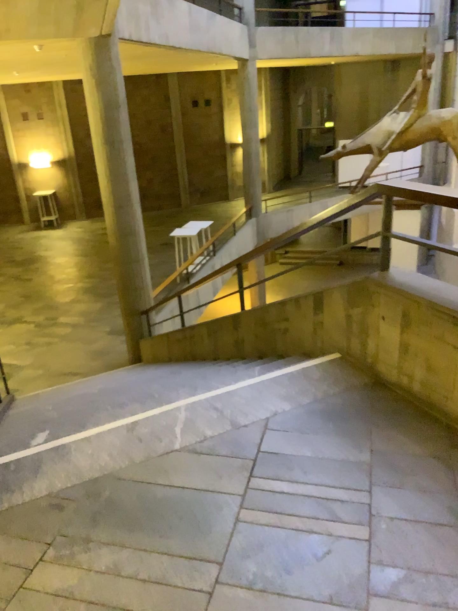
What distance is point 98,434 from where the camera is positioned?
2311 mm

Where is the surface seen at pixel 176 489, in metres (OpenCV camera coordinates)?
(-0.20, 0.73, 1.96)

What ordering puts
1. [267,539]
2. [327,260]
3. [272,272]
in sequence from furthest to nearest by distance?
[272,272]
[327,260]
[267,539]

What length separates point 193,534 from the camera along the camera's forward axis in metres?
1.74

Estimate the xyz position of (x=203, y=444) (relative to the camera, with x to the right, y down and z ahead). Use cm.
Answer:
(-11, 63, 221)

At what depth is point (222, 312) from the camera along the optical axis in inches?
180

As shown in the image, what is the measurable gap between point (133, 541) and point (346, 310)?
5.25ft

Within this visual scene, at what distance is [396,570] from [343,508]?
0.28m

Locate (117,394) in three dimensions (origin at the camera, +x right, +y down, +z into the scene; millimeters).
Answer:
(-778, 665, 3572)

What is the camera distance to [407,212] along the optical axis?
7.93 ft

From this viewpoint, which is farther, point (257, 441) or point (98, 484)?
point (257, 441)

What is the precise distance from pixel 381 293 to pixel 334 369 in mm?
512

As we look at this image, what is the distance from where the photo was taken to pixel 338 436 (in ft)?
7.18

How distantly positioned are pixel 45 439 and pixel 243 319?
6.71 ft

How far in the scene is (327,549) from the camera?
1655 mm

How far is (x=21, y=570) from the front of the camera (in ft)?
5.46

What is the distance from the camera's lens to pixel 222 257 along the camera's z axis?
163 inches

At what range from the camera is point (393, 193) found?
2.36 meters

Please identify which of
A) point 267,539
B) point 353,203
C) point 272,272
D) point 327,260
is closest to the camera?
point 267,539

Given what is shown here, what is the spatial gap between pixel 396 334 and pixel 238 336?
1900 millimetres

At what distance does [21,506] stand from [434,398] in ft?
5.75
